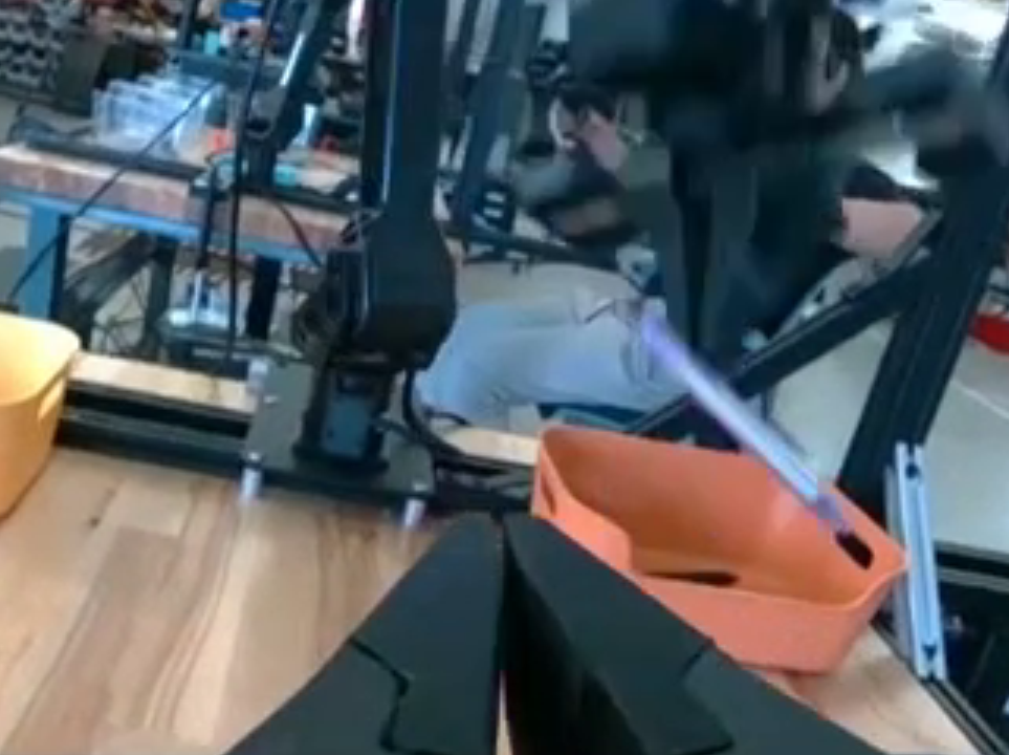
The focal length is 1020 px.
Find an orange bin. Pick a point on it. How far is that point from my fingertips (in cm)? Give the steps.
Where the fingertips would meet: at (515, 567), depth ≈ 11.0 cm
Orange bin: at (711, 536), depth ≈ 67.1 cm
Forward = object depth − fingertip depth = 67.1 − 11.0 = 56.1 cm
Right of the fingertips ≈ 18.1 cm
Down from the fingertips ≈ 7.8 cm
Straight-line distance = √(forward² + right² + down²) = √(56.1² + 18.1² + 7.8²) = 59.5 cm
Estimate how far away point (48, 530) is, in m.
0.553
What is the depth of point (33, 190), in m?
1.608
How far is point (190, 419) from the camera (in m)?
0.697
